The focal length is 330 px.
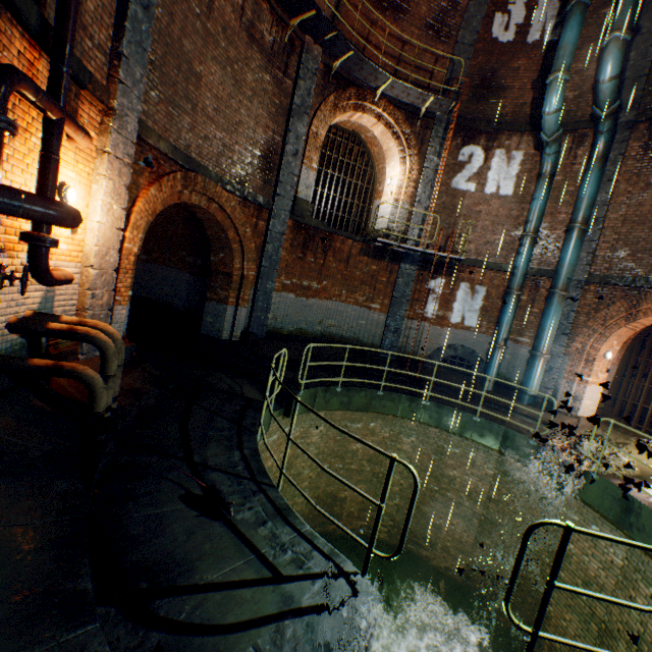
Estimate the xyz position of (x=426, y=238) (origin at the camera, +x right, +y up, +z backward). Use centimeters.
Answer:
(360, 312, -1168)

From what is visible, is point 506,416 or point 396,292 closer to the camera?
point 506,416

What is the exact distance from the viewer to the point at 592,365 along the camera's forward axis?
10.4 meters

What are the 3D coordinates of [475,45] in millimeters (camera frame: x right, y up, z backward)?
(5333, 10029, -11648)

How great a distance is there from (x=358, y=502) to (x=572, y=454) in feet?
20.6

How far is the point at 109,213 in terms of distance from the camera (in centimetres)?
565

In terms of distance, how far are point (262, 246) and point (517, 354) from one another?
32.1 ft

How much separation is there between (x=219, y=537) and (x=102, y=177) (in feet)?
18.6

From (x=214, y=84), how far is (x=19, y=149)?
558 cm

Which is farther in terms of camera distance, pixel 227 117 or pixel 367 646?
pixel 227 117

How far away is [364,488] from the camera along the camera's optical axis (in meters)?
10.6

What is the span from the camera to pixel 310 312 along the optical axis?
12273 millimetres

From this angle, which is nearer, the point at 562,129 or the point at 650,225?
the point at 650,225

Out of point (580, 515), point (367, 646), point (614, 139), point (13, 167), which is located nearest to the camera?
point (367, 646)

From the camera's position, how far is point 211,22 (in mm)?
7383

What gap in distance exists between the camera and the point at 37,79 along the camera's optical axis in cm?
392

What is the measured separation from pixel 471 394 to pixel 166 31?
41.4 feet

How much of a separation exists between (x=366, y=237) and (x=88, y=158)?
9028mm

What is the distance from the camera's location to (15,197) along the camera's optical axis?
2.41m

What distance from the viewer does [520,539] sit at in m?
8.62

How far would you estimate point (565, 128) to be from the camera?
1116cm

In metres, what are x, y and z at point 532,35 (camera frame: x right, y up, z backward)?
(7.09, 10.00, -11.20)

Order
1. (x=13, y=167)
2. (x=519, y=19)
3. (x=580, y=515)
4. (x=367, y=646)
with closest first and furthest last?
1. (x=367, y=646)
2. (x=13, y=167)
3. (x=580, y=515)
4. (x=519, y=19)
